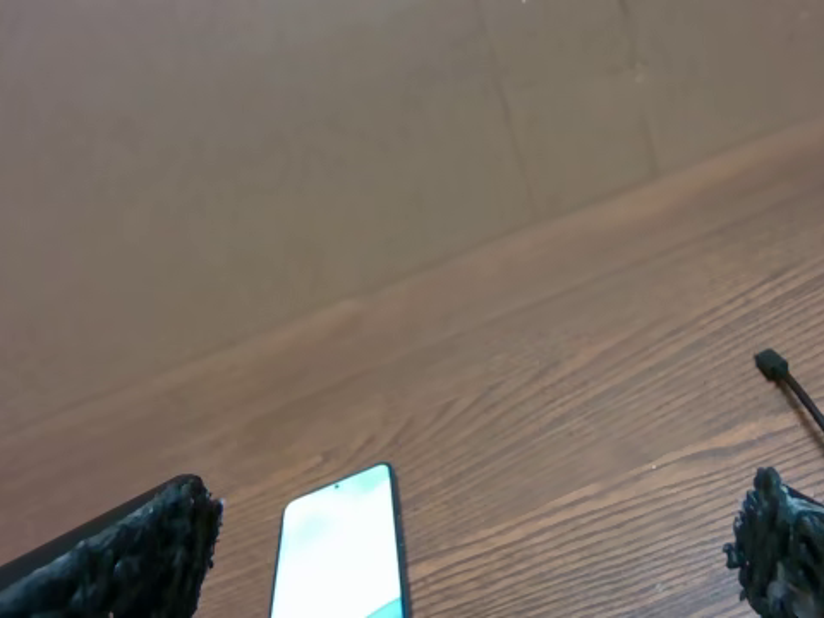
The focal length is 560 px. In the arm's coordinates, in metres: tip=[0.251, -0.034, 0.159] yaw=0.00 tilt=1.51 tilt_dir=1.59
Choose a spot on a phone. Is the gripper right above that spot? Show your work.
Phone: at (340, 572)
Where the gripper would land: below the image
Offset right in the image ≈ -0.132 m
Offset up in the image ≈ 0.123 m
Image right, in the arm's axes = (cos(yaw), sin(yaw)) = (cos(0.00), sin(0.00)) = (1.000, 0.000)
Image up, in the arm's axes = (-sin(yaw), cos(yaw)) = (0.000, 1.000)
Move = offset right * image right + offset up * image up = -0.132 * (1.000, 0.000) + 0.123 * (0.000, 1.000) = (-0.132, 0.123) m
Target = tip + move = (0.251, -0.034) + (-0.132, 0.123) = (0.119, 0.089) m
Length of the move = sqrt((-0.132)^2 + 0.123^2) = 0.180 m
Lined up (within 0.02 m)? 0.180 >= 0.02, so no
